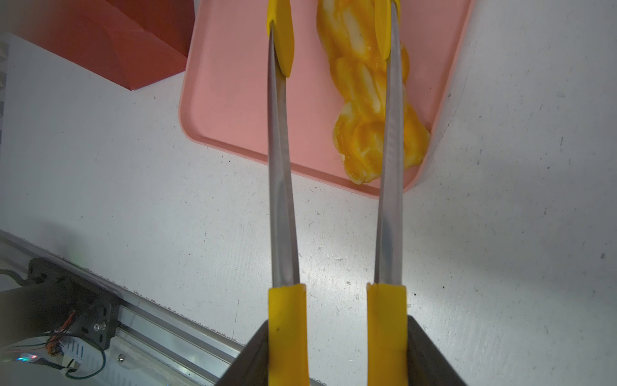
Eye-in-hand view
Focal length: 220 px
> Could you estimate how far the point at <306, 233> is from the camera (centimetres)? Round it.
Approximately 21 centimetres.
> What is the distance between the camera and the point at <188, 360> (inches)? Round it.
It's about 10 inches away.
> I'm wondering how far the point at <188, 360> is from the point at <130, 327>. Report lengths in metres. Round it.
I'd say 0.10 metres.
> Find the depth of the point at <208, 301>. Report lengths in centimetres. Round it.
Its depth is about 24 centimetres.
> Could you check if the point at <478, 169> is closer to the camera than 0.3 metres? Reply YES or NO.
YES
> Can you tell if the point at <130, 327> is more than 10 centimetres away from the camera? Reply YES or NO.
YES
